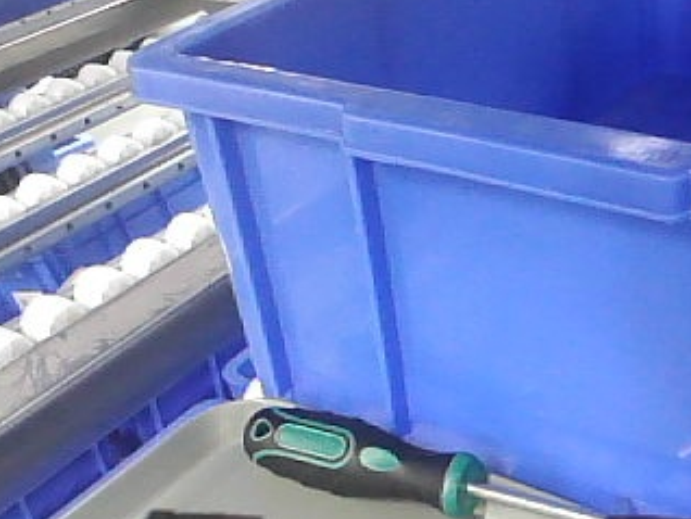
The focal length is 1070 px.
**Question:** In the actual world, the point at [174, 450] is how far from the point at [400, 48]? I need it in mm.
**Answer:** 222 mm

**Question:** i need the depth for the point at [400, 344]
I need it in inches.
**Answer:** 16.6 in

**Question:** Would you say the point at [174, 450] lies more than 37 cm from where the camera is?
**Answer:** yes

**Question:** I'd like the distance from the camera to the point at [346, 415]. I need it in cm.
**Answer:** 46.7 cm

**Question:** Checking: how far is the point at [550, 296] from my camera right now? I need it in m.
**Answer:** 0.356 m

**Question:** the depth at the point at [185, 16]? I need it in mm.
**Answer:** 1091 mm

